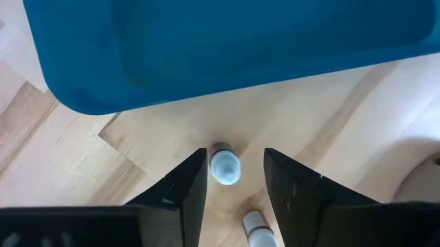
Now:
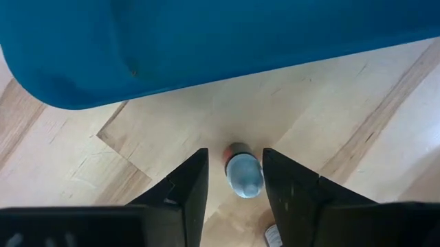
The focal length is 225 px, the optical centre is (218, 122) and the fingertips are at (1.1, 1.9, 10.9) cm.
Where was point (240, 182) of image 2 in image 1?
[222, 173]
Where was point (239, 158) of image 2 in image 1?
[221, 153]
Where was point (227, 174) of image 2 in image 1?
[211, 167]
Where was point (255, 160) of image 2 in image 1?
[234, 155]
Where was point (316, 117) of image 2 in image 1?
[286, 123]
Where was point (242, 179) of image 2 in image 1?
[223, 170]
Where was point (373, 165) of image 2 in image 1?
[333, 160]
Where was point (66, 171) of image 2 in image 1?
[70, 166]
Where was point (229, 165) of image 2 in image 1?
[212, 159]
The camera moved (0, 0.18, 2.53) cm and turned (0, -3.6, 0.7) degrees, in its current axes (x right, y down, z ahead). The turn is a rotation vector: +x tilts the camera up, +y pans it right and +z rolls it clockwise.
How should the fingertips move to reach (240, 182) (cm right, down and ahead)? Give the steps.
In image 1: (222, 173)
Lens distortion: small
With the camera's turn undone = (222, 173) rotated by (0, 3.6, -0.7) degrees = (237, 173)
Shift in y = 173 − 182 = -9 px, too small to triangulate
Estimated depth ≈ 10.3 cm
Right of the camera = (x − centre x) × depth ÷ focal length = (240 − 218) × 10.3 ÷ 225 = 1.0 cm
Down from the camera = (y − centre y) × depth ÷ focal length = (182 − 122) × 10.3 ÷ 225 = 2.7 cm
Offset = (right, down, depth) − fingertips = (1.0, 2.7, 10.3) − (1.1, 1.9, 10.9) = (-0.1, 0.8, -0.6) cm
Would closing now pinch that exact spot? yes
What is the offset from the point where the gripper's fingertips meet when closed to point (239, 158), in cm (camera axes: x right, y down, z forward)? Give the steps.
In image 1: (221, 153)
Lens distortion: small
With the camera's turn undone = (221, 153) rotated by (0, 3.6, -0.7) degrees = (236, 153)
Shift in y = 153 − 158 = -5 px, too small to triangulate
Estimated depth ≈ 11.1 cm
Right of the camera = (x − centre x) × depth ÷ focal length = (239 − 218) × 11.1 ÷ 225 = 1.0 cm
Down from the camera = (y − centre y) × depth ÷ focal length = (158 − 122) × 11.1 ÷ 225 = 1.8 cm
Offset = (right, down, depth) − fingertips = (1.0, 1.8, 11.1) − (1.1, 1.9, 10.9) = (-0.1, -0.1, 0.2) cm
Would closing now pinch that exact spot? yes
